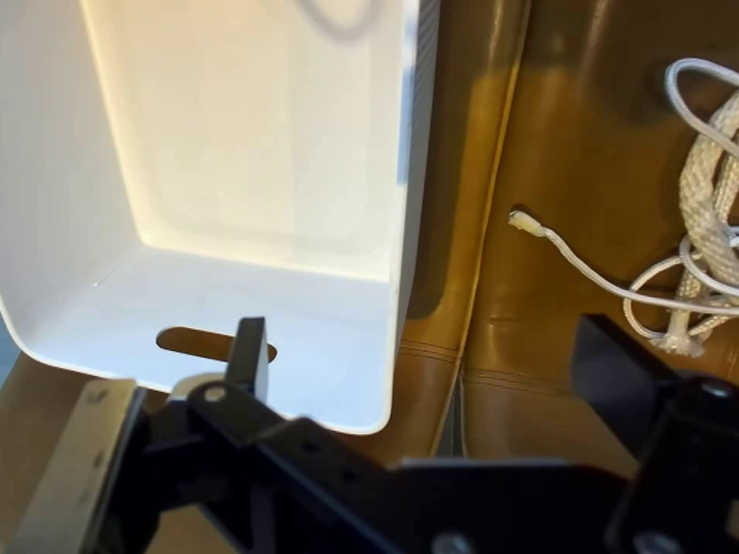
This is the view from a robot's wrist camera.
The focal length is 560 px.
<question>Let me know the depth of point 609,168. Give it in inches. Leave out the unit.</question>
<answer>16.2</answer>
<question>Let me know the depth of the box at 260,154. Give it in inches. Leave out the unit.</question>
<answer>17.4</answer>
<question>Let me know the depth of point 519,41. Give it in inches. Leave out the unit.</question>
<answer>14.7</answer>
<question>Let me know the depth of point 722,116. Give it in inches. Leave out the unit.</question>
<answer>14.9</answer>
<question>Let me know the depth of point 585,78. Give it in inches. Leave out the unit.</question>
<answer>15.0</answer>
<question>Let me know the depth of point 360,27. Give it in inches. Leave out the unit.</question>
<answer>14.9</answer>
